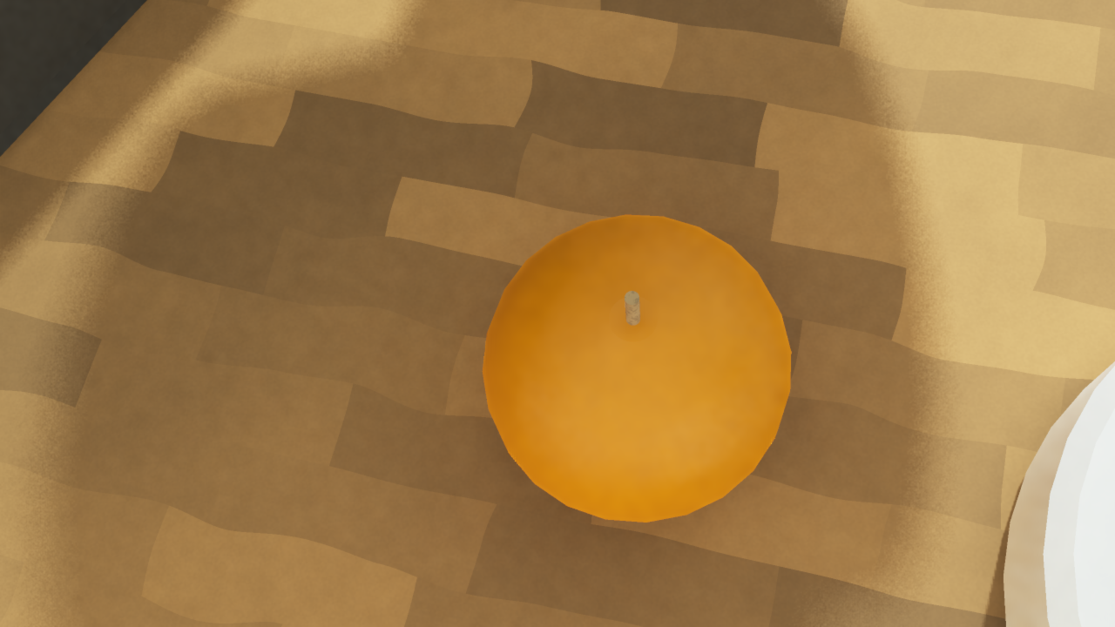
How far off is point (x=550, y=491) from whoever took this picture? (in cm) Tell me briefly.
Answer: From the lens, point (x=550, y=491) is about 23.1 centimetres away.
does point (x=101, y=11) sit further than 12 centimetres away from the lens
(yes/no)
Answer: yes
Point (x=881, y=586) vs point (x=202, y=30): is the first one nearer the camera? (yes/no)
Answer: yes
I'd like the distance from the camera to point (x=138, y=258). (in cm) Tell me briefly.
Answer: Seen from the camera, point (x=138, y=258) lies at a depth of 28.7 centimetres.
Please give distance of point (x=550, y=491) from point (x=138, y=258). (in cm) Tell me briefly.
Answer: Going straight from point (x=550, y=491) to point (x=138, y=258) covers 12.2 centimetres.
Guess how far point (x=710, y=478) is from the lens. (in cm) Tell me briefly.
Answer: The camera is separated from point (x=710, y=478) by 22.0 centimetres.
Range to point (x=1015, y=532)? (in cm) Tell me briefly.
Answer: The depth of point (x=1015, y=532) is 24.0 centimetres.
